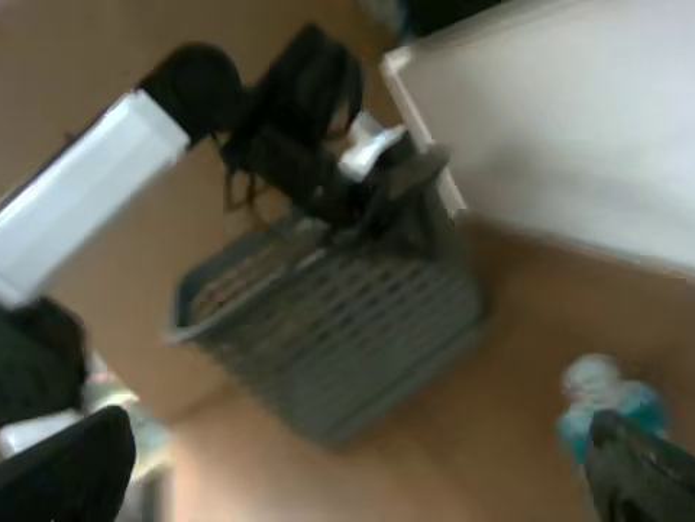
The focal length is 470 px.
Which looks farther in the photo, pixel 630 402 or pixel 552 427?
pixel 552 427

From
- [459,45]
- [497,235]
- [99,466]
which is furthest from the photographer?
[497,235]

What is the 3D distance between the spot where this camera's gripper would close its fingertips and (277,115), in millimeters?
341

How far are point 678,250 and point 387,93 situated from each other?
0.67m

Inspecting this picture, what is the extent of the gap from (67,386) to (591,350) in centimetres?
55.6

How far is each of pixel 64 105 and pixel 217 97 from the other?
0.72 metres

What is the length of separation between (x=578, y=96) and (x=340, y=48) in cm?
38.5

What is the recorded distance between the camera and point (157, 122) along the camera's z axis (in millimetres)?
345

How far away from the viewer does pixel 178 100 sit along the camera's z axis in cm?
34.5

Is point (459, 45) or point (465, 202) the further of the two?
point (465, 202)

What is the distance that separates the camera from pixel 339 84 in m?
0.40

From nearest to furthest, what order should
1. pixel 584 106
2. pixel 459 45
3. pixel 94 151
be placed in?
pixel 94 151
pixel 584 106
pixel 459 45

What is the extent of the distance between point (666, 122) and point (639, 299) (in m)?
0.22

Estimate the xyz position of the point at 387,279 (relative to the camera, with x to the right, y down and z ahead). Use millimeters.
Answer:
(53, 24, 626)

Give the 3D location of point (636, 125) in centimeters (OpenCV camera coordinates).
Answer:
(35.4, -16.6, 56.2)

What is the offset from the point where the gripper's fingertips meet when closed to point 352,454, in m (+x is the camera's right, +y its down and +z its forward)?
(0.005, 0.229, 0.545)

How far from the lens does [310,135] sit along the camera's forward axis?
1.329 feet

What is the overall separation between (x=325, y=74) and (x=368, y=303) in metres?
0.32

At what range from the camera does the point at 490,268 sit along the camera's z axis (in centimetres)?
83.4

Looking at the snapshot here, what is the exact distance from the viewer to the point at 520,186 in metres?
0.84

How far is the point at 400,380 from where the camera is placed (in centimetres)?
68.1

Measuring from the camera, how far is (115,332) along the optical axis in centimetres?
98.4

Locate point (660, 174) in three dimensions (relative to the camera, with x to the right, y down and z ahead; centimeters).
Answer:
(39.4, -10.8, 57.6)

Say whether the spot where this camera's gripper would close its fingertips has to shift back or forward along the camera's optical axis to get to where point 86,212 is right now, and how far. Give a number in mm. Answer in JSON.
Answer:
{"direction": "forward", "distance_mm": 252}

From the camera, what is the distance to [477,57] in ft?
2.42

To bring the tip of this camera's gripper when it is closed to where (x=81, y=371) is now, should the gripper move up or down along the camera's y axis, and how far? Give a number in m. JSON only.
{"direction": "down", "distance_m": 0.054}
